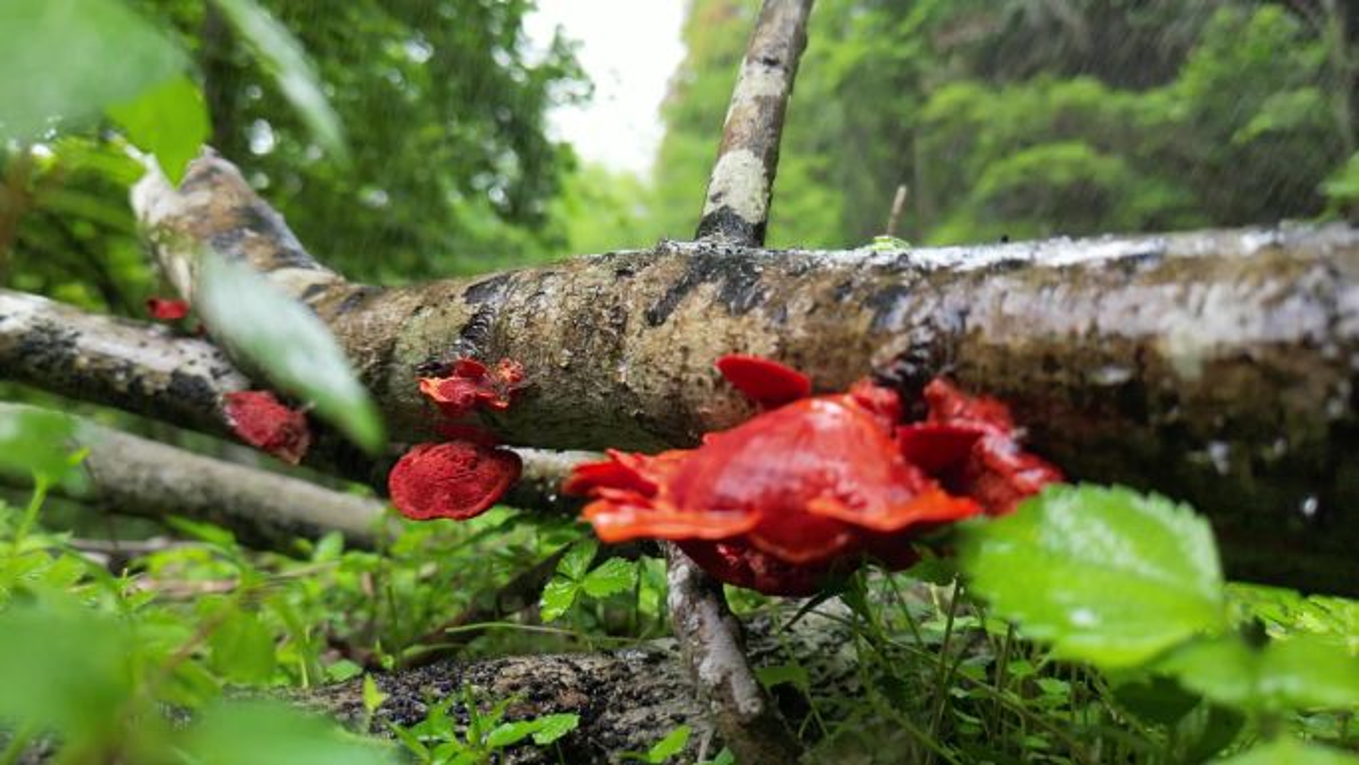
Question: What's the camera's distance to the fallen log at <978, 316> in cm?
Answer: Approximately 34.4 cm

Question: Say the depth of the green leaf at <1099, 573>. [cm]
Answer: Approximately 25.5 cm

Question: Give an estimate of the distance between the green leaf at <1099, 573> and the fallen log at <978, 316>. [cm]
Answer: Approximately 10.7 cm

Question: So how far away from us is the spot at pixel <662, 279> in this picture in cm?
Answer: Approximately 43.6 cm

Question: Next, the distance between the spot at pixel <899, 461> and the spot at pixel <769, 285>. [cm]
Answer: Approximately 10.8 cm

